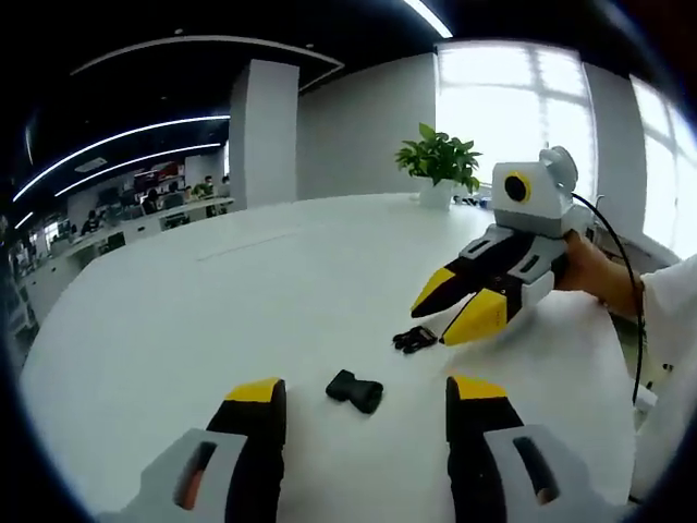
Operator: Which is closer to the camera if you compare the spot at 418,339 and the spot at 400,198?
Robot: Closer: the spot at 418,339
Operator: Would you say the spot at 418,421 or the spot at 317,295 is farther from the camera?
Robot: The spot at 317,295.
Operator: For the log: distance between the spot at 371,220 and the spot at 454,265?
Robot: It comes to 42.1 centimetres.
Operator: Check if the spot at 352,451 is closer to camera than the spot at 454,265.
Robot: Yes.
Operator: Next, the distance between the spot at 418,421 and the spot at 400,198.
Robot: I'd say 109.8 centimetres.
